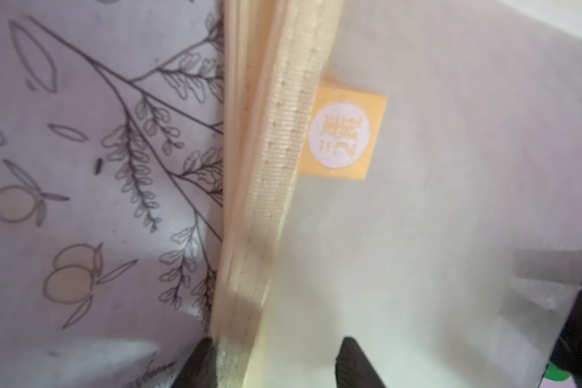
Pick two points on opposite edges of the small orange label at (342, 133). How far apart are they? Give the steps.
Actual size ≈ 2.3 cm
Opposite edges: (332, 176), (353, 90)
Apparent size = √((353 − 332)² + (176 − 90)²) = 89 px
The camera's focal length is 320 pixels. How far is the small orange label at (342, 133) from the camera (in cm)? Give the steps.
Depth = focal length × actual size ÷ apparent size = 320 × 2.3 ÷ 89 = 8.3 cm
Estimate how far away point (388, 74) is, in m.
0.08
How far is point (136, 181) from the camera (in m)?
0.07
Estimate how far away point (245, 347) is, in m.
0.09
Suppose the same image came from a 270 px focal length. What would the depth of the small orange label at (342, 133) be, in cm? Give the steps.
Depth = focal length × actual size ÷ apparent size = 270 × 2.3 ÷ 89 = 7.0 cm
